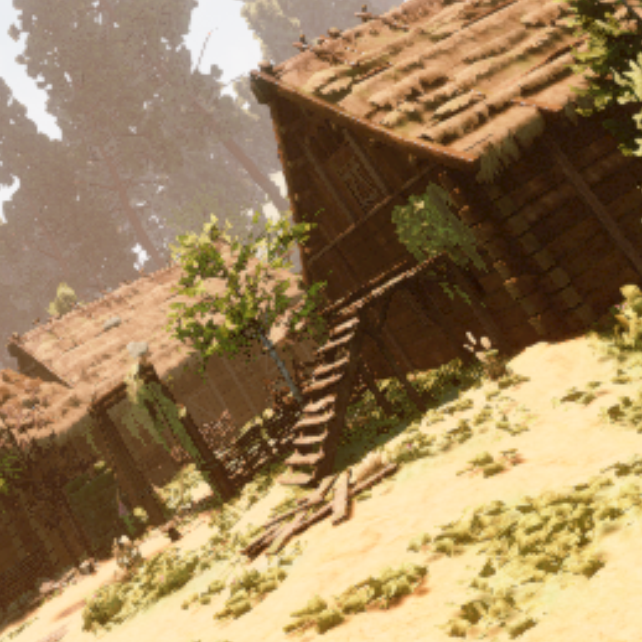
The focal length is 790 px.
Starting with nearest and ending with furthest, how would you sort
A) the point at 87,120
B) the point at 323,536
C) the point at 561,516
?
the point at 561,516
the point at 323,536
the point at 87,120

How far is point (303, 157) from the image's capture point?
1963cm

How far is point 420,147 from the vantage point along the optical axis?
14993mm

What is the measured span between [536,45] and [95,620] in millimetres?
13924

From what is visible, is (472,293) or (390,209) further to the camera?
(390,209)

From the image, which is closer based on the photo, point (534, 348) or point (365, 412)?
point (534, 348)

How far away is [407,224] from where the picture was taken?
17.0 metres

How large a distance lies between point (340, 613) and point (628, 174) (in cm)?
1062

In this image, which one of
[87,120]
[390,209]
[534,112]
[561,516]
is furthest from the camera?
[87,120]

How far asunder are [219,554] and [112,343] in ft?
65.5

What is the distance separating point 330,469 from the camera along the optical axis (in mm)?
14477

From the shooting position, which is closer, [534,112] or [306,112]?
[534,112]

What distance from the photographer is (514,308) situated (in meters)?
15.9

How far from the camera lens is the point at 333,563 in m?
10.6

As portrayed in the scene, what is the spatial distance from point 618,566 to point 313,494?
6.20 meters

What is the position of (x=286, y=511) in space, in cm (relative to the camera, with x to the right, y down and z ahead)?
(-69, 302, 1375)

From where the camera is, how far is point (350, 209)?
64.1 feet

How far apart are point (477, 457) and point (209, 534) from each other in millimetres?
6664

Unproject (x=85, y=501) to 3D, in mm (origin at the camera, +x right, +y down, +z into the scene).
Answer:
(-6325, 4711, 21190)

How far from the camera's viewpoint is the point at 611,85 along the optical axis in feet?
46.4

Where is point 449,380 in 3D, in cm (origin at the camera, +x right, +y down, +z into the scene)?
(235, 102, 1664)

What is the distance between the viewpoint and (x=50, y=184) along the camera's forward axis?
230 feet

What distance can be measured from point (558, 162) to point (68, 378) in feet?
71.2
